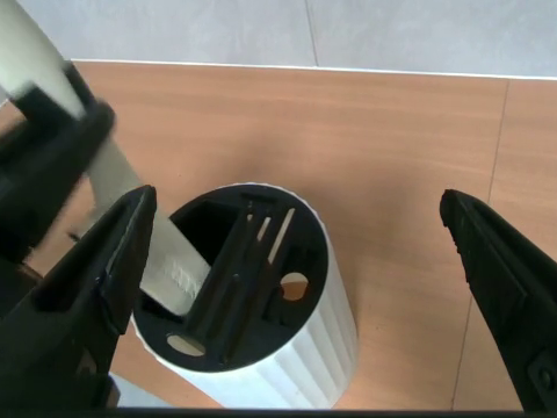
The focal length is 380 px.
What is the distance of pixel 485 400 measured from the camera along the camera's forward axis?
335 mm

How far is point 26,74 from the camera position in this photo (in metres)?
0.155

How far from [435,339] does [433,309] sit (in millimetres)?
31

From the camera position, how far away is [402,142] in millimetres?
540

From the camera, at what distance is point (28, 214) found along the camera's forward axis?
16.1 centimetres

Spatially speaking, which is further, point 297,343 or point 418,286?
point 418,286

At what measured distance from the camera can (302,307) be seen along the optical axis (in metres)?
0.245

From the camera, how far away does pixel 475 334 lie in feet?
1.209

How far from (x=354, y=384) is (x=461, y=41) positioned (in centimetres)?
49.0

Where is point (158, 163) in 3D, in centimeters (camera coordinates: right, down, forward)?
(-21.2, -8.1, 65.7)

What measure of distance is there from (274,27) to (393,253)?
44.9cm

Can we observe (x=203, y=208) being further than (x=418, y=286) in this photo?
No

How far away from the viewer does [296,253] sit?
0.266 m

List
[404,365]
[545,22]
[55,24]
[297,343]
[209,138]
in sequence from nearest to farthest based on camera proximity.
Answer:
1. [297,343]
2. [404,365]
3. [545,22]
4. [209,138]
5. [55,24]

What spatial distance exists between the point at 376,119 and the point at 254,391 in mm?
455

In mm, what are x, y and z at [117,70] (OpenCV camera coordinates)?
(-390, -336, 897)

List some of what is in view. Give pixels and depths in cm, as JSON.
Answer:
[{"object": "holder", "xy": [252, 337], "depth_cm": 23.9}, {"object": "black slotted insert", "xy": [240, 273], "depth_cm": 26.5}]

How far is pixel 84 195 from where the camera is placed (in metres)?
0.648
